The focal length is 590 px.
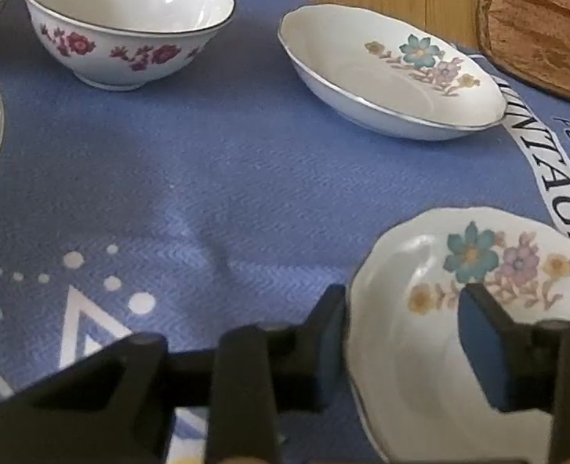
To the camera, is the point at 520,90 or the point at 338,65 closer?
the point at 338,65

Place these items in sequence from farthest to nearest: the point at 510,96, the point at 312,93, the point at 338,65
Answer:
the point at 510,96, the point at 338,65, the point at 312,93

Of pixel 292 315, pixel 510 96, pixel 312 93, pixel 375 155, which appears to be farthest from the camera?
pixel 510 96

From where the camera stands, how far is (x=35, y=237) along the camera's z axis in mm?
161

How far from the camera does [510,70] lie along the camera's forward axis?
360 millimetres

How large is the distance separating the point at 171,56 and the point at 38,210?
0.237 ft

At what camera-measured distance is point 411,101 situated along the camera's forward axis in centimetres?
28.2

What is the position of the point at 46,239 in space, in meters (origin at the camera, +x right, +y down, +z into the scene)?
(-0.070, 0.004, 0.162)

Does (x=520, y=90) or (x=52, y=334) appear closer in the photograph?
(x=52, y=334)

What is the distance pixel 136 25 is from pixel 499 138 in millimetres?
181

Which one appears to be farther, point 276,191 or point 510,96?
point 510,96

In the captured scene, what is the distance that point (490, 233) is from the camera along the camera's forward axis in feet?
0.608

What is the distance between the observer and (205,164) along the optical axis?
20.3cm

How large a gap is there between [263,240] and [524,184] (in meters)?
0.135

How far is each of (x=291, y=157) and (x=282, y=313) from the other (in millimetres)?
74

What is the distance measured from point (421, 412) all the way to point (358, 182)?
0.099m

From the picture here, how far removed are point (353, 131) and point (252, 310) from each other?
111 mm

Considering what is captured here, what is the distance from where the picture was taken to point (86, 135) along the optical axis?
0.644 ft

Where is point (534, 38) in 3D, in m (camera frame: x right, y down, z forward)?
(0.181, -0.142, 0.386)

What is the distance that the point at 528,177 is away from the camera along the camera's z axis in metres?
0.255

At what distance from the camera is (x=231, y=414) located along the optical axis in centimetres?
7.6

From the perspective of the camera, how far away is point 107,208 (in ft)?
0.578

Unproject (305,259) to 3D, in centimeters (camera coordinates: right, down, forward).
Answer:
(0.6, 0.9, 18.4)
